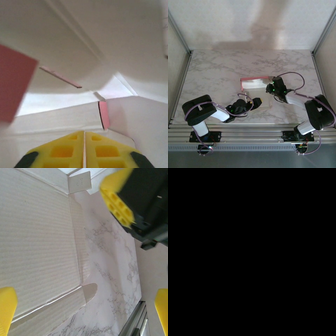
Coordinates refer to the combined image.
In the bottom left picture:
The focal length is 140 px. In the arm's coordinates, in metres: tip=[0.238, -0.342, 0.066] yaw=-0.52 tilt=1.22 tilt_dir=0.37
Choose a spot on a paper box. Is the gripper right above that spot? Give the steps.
Paper box: pixel (24, 238)
Spot straight below the gripper: (30, 294)
Error right in the image ≈ -0.014 m
Error up in the image ≈ 0.048 m
Image right, in the arm's axes = (cos(yaw), sin(yaw)) = (cos(-0.52), sin(-0.52)) = (0.868, -0.497)
Image up, in the arm's axes = (-sin(yaw), cos(yaw)) = (0.497, 0.868)
Move = error right × image right + error up × image up = -0.014 × (0.868, -0.497) + 0.048 × (0.497, 0.868) = (0.012, 0.049) m
New position = tip + move = (0.238, -0.342) + (0.012, 0.049) = (0.250, -0.293) m
Length of the move = √(0.012² + 0.049²) = 0.050 m
Lined up (within 0.02 m)? 0.050 ≥ 0.02, so no
